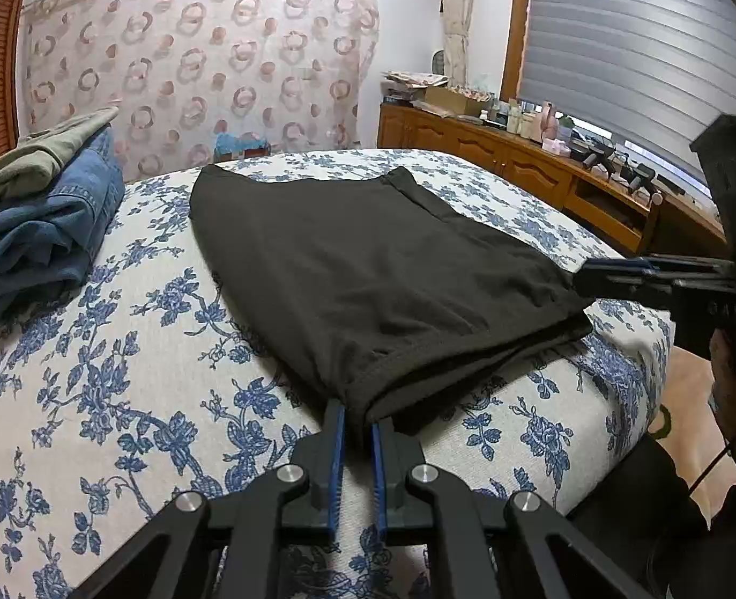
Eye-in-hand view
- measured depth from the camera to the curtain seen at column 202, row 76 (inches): 56
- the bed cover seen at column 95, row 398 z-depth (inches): 4
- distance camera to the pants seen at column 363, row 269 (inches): 7
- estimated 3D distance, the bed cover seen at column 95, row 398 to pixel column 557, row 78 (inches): 85
